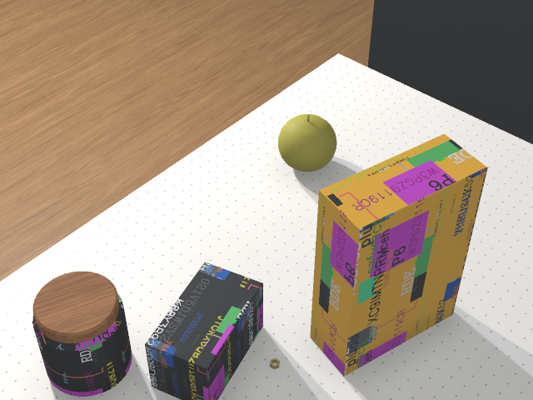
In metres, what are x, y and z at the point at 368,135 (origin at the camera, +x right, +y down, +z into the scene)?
(0.141, -0.089, 1.165)

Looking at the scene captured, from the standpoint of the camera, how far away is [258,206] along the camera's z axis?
41.75 inches

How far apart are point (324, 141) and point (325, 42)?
1538 mm

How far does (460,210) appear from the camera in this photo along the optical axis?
0.805m

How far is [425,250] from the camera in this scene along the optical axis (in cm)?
81.2

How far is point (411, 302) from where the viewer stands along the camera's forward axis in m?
0.861

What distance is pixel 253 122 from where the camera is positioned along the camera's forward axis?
1.186 m

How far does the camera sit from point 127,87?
2371 millimetres

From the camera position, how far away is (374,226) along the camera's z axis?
28.97 inches

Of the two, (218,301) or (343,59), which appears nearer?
(218,301)

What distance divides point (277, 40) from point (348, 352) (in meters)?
1.819

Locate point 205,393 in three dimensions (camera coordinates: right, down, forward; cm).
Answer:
(-6.0, 18.9, 82.3)

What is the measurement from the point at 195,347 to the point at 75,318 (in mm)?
117

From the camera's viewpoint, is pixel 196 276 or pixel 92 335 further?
pixel 196 276

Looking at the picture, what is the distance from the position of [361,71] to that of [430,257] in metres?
0.516

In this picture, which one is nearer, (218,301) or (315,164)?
(218,301)

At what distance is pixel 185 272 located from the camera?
97.9cm
